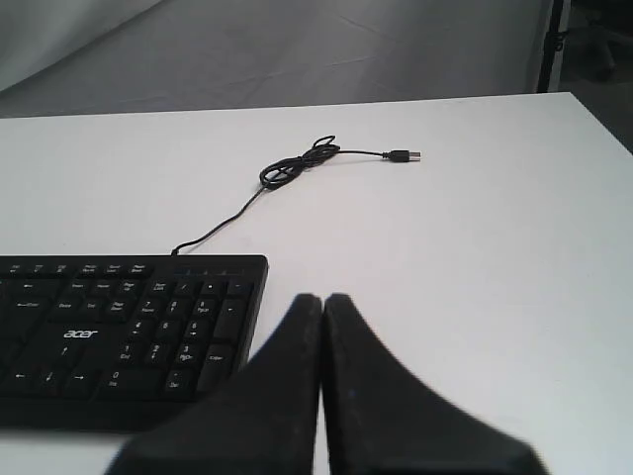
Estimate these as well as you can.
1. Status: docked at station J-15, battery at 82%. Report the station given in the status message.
Station J-15
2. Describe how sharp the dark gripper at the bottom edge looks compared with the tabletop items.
The gripper looks blurry, while the items on the table are fairly sharp.
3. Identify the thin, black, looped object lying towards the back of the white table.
It is a bundled cable with a USB plug on its end.
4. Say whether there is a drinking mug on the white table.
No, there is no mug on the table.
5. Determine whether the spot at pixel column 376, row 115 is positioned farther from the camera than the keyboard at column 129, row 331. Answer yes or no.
Yes.
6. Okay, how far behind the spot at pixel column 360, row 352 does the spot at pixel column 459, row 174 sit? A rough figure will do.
Just about 0.41 m.
